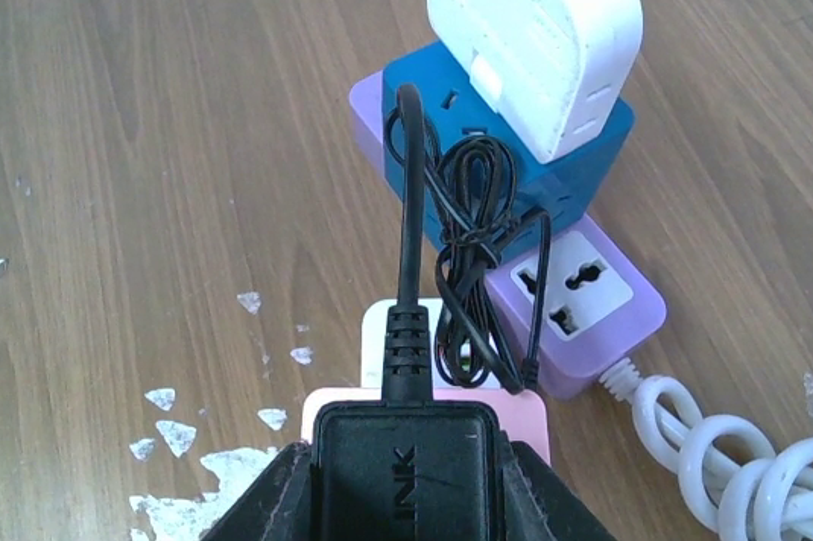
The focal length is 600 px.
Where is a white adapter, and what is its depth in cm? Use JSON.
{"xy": [534, 5], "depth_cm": 13.1}
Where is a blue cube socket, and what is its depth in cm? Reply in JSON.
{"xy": [561, 186], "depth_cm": 18.5}
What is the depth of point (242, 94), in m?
0.301
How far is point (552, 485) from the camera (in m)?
0.073
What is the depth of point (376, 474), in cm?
8.1
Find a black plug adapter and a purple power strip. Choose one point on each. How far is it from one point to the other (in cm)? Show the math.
Black plug adapter: at (409, 535), depth ≈ 7.5 cm
Purple power strip: at (575, 357), depth ≈ 20.8 cm
Gap in the image plane ≈ 5.9 cm
Depth gap = 20.8 - 7.5 = 13.3 cm
Distance = √(gap in the image plane² + depth gap²) = √(5.9² + 13.3²) = 14.5 cm
